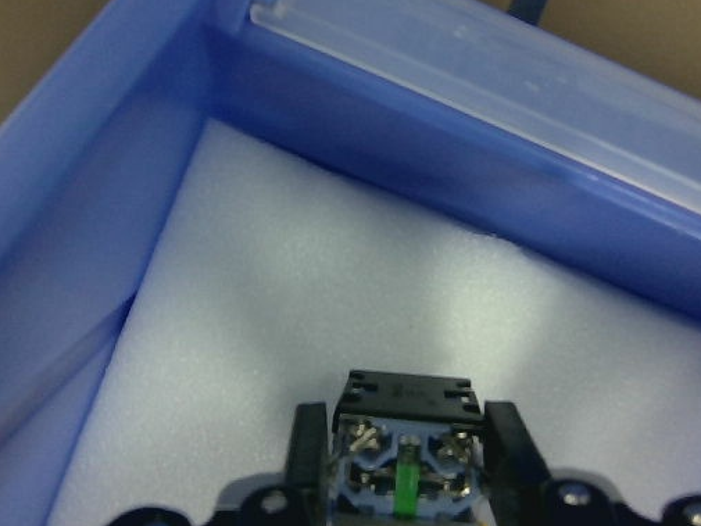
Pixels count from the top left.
**Question:** How far must I translate sideways so my jaws align with the white foam near column 293, row 276? Measure in centimeters. A rough figure will do.
**Answer:** left 3

**Question:** camera image wise should i go up or down to be aiming at the white foam near column 293, row 276
**Answer:** up

**Question:** Along the direction of approach, how far does the white foam near column 293, row 276 lie ahead of the tips? Measure in centimeters. A rough figure will do. Number only.
**Answer:** 2

